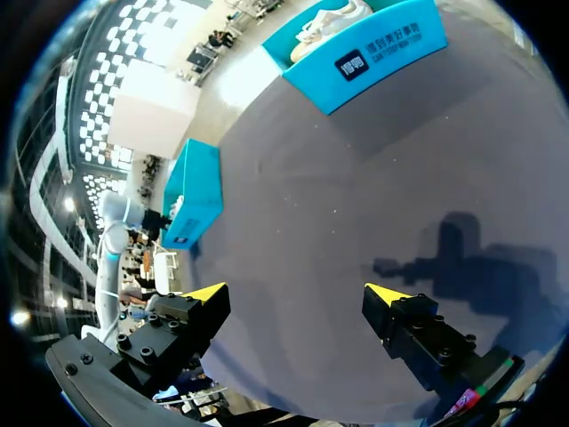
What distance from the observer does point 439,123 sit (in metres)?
0.205

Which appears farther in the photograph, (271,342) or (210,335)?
(271,342)

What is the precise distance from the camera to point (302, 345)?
1.034ft

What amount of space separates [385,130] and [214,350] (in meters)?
0.865

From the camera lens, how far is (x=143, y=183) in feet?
19.496

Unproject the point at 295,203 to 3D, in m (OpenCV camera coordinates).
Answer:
(-0.003, -0.031, 0.375)

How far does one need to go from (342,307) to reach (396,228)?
155mm

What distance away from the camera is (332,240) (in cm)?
31.3

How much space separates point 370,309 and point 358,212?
0.673ft

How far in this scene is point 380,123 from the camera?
10.85 inches

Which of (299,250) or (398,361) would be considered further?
(299,250)

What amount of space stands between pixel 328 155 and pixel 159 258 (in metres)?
2.007

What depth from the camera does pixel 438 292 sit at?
0.620 ft

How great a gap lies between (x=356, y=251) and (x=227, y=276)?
39.6 cm

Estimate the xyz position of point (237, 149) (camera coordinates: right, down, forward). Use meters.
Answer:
(-0.195, -0.227, 0.567)

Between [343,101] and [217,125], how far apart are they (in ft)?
11.007

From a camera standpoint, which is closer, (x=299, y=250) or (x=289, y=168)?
(x=299, y=250)

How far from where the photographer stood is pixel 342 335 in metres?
0.269

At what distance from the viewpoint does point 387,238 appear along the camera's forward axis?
0.830 ft

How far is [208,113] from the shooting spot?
11.491 ft

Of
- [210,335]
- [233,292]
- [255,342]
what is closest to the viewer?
[210,335]

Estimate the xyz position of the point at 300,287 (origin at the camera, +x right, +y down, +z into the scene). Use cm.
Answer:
(0.6, 13.2, 34.0)

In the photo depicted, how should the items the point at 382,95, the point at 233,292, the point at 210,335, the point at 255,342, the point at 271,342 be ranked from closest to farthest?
the point at 210,335 < the point at 382,95 < the point at 271,342 < the point at 255,342 < the point at 233,292
